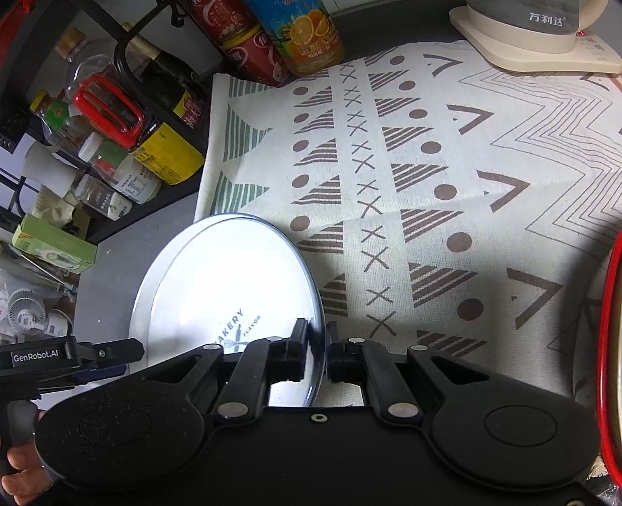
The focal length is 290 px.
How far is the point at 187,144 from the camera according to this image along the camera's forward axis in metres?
0.275

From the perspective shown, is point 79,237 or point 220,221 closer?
point 220,221

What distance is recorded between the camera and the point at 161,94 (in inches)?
9.04

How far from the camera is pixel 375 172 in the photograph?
237mm

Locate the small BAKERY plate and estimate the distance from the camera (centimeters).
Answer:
[229,296], 20.1 centimeters

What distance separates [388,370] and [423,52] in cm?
33.7

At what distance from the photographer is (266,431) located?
5.1cm

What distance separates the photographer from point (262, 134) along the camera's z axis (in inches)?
12.35

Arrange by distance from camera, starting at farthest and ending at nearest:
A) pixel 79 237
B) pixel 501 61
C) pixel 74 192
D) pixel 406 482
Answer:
1. pixel 79 237
2. pixel 74 192
3. pixel 501 61
4. pixel 406 482

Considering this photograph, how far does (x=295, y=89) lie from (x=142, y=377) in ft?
1.145

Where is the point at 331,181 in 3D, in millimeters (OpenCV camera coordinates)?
(11, -66, 249)

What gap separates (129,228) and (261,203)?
10.58 inches

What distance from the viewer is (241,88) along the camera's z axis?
30.3 centimetres

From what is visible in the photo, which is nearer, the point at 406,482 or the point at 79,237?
the point at 406,482

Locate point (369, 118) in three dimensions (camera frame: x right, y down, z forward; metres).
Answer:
(0.050, -0.137, 0.261)

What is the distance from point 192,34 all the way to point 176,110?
0.144m

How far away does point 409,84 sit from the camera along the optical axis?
0.839 feet

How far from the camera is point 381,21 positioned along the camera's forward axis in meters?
0.292
